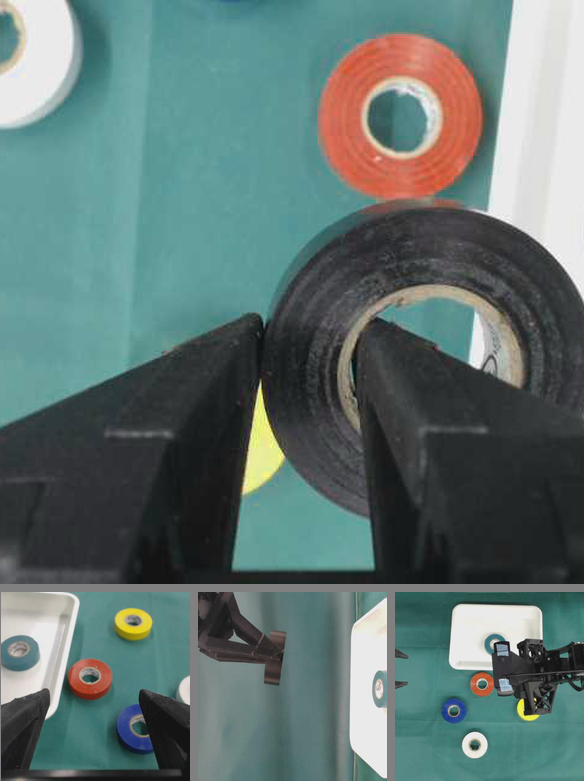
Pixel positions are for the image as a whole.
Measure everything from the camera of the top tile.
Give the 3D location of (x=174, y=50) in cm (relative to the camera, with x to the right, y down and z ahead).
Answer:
(-5.2, -10.7, 35.4)

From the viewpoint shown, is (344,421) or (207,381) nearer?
(207,381)

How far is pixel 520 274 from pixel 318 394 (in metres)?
0.04

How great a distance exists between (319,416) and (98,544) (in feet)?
0.25

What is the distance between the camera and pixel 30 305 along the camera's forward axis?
14.44 inches

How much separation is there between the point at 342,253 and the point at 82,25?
0.841 ft

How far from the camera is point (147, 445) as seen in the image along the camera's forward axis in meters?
0.09

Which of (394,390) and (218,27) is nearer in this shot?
(394,390)

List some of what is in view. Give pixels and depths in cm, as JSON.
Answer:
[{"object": "black tape roll", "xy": [428, 266], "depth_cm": 14.5}]

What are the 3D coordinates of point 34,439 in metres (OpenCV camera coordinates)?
(-0.028, 0.016, 0.087)

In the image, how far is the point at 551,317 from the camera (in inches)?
5.82

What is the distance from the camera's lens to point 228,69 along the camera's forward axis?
357 millimetres

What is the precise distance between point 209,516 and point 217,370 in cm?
2.2

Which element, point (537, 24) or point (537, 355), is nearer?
point (537, 355)

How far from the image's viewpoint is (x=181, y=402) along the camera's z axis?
3.94 inches

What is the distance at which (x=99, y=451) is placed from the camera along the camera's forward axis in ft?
0.28

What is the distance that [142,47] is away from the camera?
35.4 centimetres

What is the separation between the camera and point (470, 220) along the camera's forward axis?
0.14m
